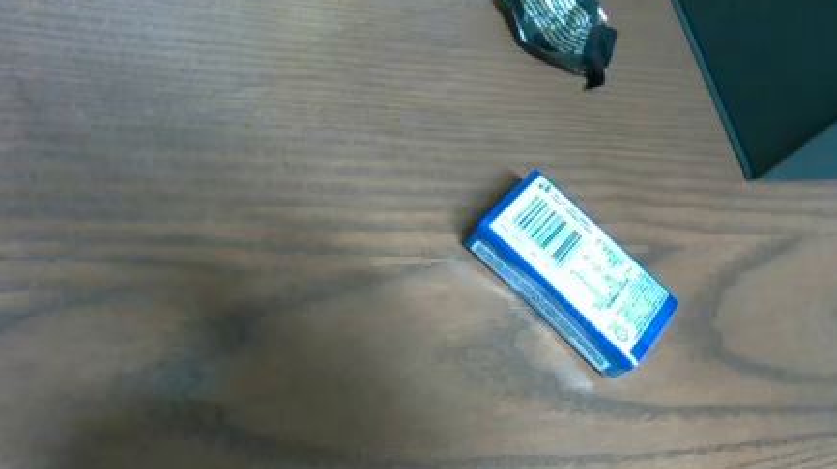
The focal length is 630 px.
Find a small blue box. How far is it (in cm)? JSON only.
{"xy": [536, 242], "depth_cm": 22.7}
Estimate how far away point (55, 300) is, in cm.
18.6
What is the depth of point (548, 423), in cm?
22.7
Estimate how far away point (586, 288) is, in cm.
22.7
